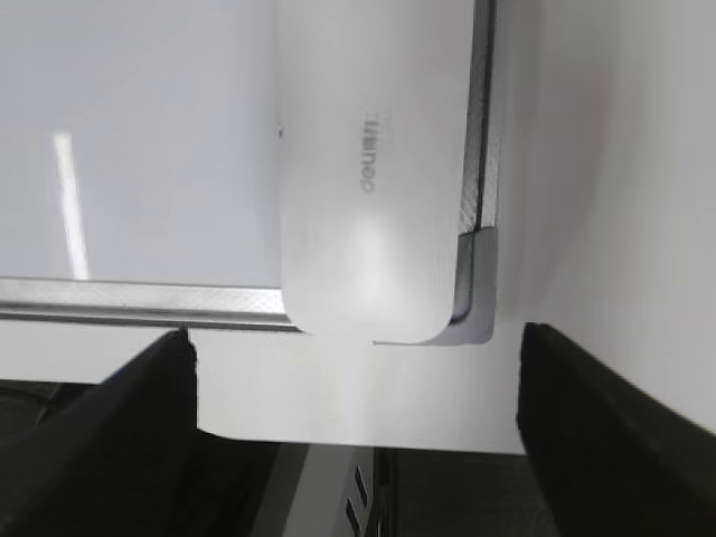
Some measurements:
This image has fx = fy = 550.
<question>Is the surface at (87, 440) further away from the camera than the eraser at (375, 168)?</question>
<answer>No.</answer>
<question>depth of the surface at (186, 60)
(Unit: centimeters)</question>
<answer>22.3 centimeters.</answer>
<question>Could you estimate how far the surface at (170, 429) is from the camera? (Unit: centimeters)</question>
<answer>10.5 centimeters.</answer>
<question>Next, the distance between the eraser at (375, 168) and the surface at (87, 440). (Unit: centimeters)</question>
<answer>13.2 centimeters.</answer>
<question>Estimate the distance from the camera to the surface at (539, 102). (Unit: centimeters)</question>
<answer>21.6 centimeters.</answer>
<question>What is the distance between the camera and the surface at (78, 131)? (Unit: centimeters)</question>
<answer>23.3 centimeters.</answer>
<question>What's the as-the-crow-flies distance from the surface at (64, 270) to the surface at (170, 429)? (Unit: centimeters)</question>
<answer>17.3 centimeters.</answer>
